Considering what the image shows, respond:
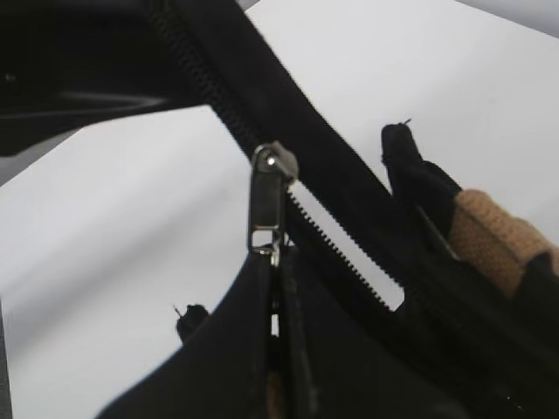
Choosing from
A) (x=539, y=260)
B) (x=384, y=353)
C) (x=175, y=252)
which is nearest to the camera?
(x=384, y=353)

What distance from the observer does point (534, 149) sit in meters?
0.309

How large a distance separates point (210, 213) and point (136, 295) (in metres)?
0.098

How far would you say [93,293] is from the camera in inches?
16.12

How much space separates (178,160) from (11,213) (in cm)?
24.5

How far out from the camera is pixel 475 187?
309mm

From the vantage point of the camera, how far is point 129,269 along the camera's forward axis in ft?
1.336

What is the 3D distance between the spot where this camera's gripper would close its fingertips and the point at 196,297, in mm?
256

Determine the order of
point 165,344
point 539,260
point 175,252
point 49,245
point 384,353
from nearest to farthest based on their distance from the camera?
point 384,353
point 539,260
point 165,344
point 175,252
point 49,245

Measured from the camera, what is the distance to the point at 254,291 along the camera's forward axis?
92 millimetres

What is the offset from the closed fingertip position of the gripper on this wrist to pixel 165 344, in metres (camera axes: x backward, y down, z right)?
(-0.225, 0.096, -0.092)

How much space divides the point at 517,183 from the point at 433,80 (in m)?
0.129

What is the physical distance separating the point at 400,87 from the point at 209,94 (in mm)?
323

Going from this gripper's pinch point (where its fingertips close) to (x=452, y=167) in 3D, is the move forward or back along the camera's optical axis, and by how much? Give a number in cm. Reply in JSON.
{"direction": "forward", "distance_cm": 20.4}

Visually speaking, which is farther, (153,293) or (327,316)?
(153,293)

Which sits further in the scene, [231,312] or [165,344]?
[165,344]

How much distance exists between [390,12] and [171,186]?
294 millimetres

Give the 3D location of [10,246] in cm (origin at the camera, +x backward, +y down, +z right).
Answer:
(-50.4, 6.2, -31.6)

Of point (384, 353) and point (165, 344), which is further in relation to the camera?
point (165, 344)

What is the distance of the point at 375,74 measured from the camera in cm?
41.6

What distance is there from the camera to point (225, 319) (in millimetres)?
82

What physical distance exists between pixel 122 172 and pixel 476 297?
45.3cm

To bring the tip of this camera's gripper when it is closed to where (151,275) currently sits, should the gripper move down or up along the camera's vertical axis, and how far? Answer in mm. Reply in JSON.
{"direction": "down", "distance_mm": 49}

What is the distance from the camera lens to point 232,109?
0.108m

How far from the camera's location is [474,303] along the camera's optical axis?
105mm

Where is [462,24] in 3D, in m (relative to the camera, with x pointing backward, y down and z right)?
(-0.411, -0.161, 0.172)

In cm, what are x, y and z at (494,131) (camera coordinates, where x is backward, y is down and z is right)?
(-33.1, -4.8, 16.3)
